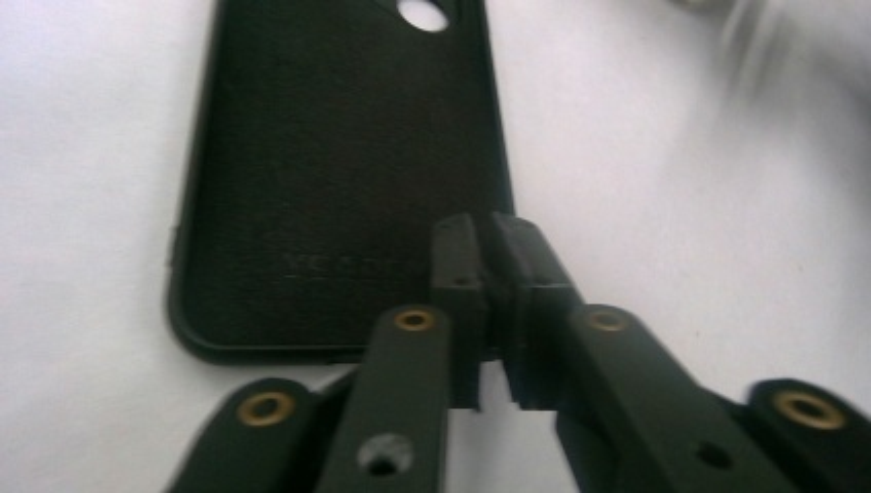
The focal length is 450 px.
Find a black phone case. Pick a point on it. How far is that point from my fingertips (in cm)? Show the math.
Where the fingertips would meet: at (475, 254), depth: about 11.2 cm
Black phone case: at (350, 148), depth: about 11.8 cm
Ahead = object depth - fingertip depth = 11.8 - 11.2 = 0.6 cm
Right of the fingertips: about -3.2 cm
Down from the fingertips: about -2.8 cm
Distance = sqrt(ahead^2 + right^2 + down^2) = sqrt(0.6^2 + (-3.2)^2 + (-2.8)^2) = 4.3 cm
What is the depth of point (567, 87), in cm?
16.2
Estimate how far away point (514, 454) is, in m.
0.104
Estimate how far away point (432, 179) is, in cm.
12.3
